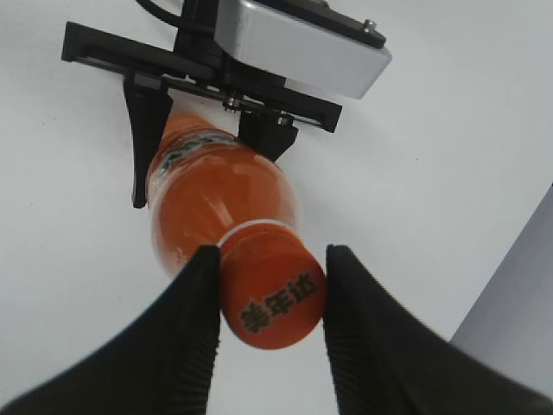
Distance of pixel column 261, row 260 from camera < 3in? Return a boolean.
False

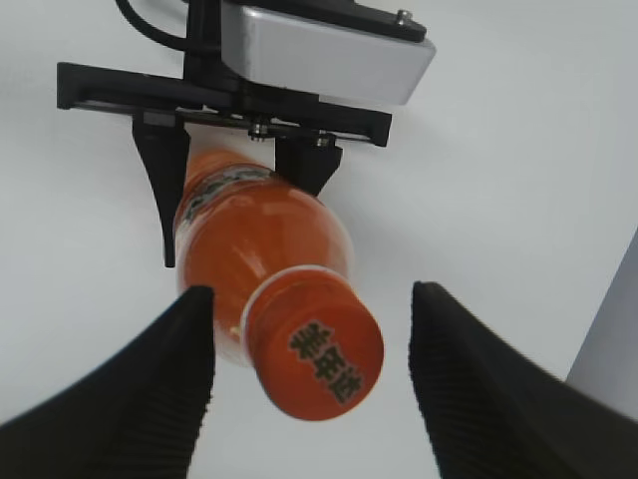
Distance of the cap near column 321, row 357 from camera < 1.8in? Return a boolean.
False

